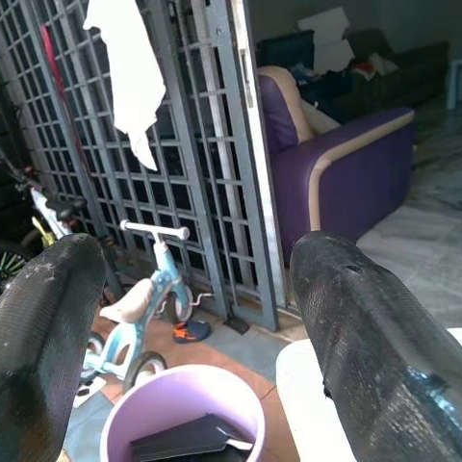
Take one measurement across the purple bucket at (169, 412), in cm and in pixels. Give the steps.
Real size: about 31.6 cm
Opposite edges: (110, 413), (262, 412)
Size in pixels = sqrt((262 - 110)^2 + (413 - 412)^2) = 152 px
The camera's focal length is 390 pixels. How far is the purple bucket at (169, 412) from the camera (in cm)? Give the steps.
Depth = focal length * real size / size in pixels = 390 * 31.6 / 152 = 81.1 cm
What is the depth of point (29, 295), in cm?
6.8
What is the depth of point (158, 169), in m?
1.372
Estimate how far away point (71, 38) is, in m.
1.427
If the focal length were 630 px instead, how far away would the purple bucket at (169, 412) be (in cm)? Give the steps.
Depth = focal length * real size / size in pixels = 630 * 31.6 / 152 = 131.0 cm
